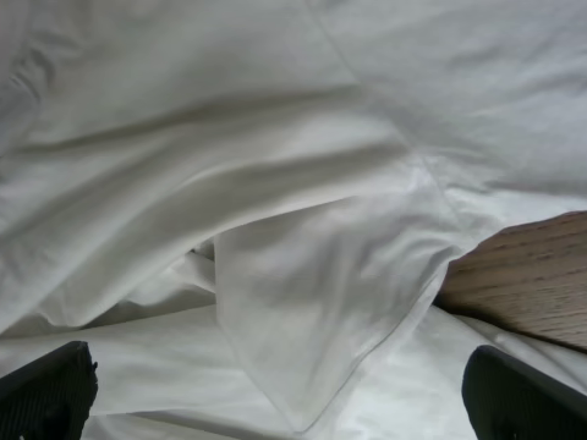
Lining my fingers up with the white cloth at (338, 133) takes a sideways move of 1.2 inches to the right.
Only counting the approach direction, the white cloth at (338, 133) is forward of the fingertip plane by 5.2 inches.
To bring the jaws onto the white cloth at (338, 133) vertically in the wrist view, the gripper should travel 1.0 inches up.
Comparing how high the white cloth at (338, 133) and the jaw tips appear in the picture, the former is higher.
